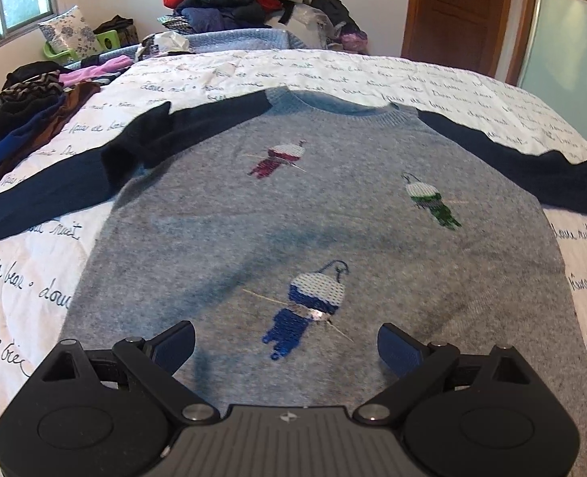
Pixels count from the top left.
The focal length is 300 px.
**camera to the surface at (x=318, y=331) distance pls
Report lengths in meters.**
0.179 m or so.

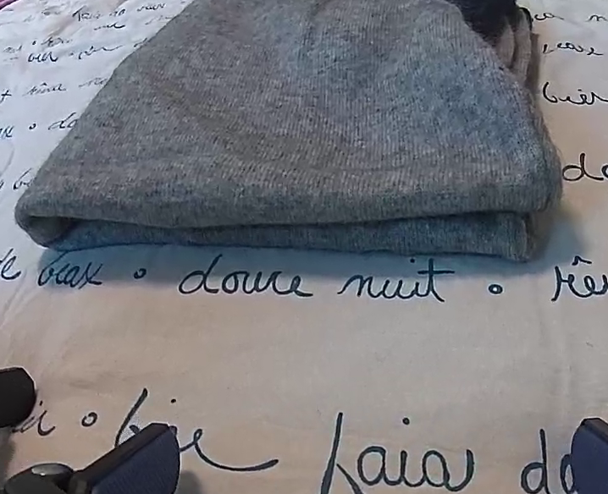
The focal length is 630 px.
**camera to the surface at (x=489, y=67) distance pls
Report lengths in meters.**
0.208 m or so.

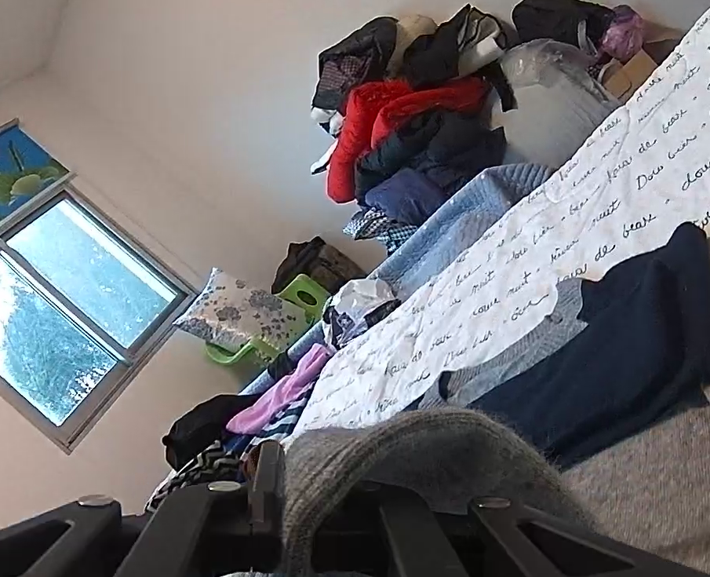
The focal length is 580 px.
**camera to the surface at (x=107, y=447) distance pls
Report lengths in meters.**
2.327 m or so.

